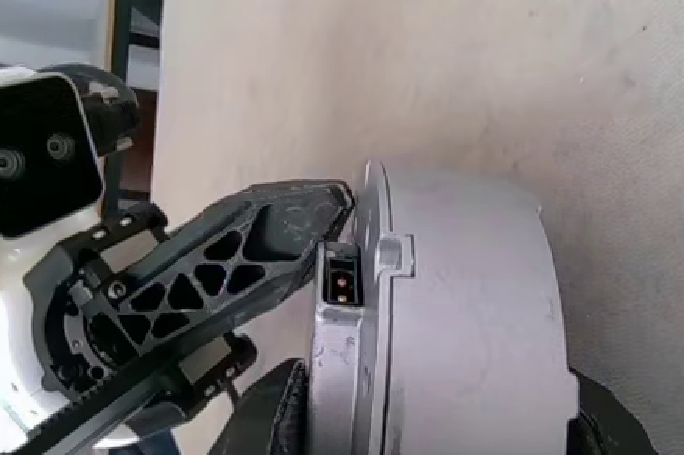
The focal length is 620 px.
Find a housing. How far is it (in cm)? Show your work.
Pixel: (477, 275)
Opposite edges: (309, 410), (568, 424)
Apparent span = sqrt((568 - 309)^2 + (424 - 410)^2) = 259 px
Real span ≈ 3.4 cm
Depth = focal length * real span / apparent span = 620 * 3.4 / 259 = 8.1 cm
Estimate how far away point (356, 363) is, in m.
0.085
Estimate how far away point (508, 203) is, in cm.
9.6
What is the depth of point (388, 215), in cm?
9.0
